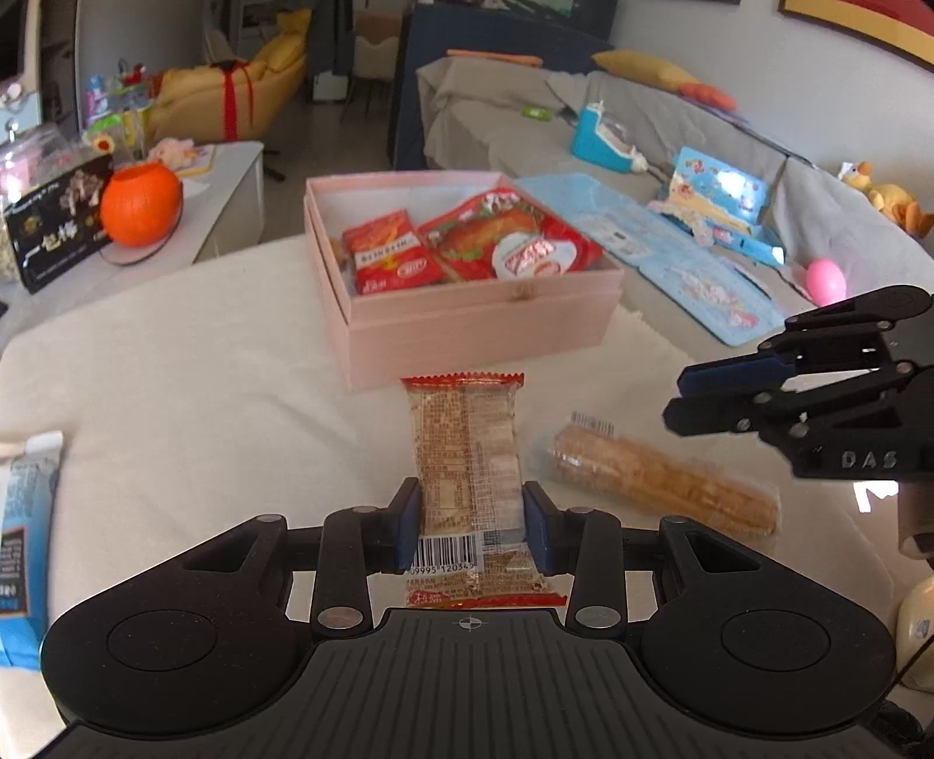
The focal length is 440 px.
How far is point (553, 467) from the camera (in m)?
0.241
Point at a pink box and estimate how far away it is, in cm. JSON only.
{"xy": [384, 338], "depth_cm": 23.8}
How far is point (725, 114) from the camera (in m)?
1.039
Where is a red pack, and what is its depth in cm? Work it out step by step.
Pixel: (390, 257)
Edges: (354, 263), (423, 244)
Size in pixels = √((423 - 354)² + (263 - 244)²) = 72 px
Real size ≈ 5.5 cm
Distance = focal length × real size / size in pixels = 440 × 5.5 / 72 = 33.6 cm
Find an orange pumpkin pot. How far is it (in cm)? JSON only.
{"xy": [140, 204], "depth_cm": 48.6}
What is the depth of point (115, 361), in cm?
23.8
